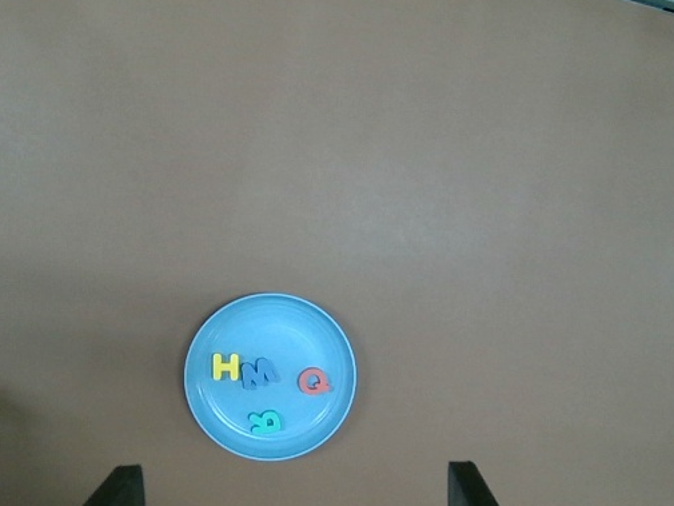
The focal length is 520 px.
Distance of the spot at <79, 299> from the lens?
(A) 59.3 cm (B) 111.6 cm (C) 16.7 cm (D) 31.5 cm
A
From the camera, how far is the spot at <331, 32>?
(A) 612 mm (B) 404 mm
A
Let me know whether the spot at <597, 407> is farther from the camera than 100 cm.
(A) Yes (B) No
B
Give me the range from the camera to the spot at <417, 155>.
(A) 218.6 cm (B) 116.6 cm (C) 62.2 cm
C
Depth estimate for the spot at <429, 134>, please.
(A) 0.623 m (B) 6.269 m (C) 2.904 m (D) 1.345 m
A
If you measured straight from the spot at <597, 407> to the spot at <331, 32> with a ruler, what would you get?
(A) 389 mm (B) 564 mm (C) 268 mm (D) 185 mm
B
